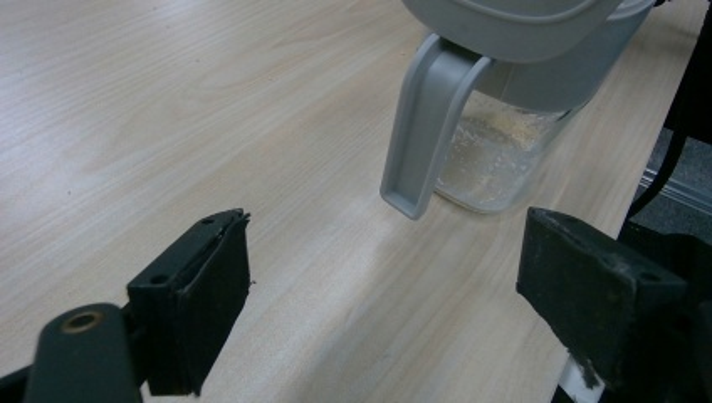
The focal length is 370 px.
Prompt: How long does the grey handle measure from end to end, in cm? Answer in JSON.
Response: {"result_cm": 6.8}

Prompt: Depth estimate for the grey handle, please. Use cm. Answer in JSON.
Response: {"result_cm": 12.0}

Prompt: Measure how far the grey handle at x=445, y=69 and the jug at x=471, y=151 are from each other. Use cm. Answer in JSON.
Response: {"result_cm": 5.6}

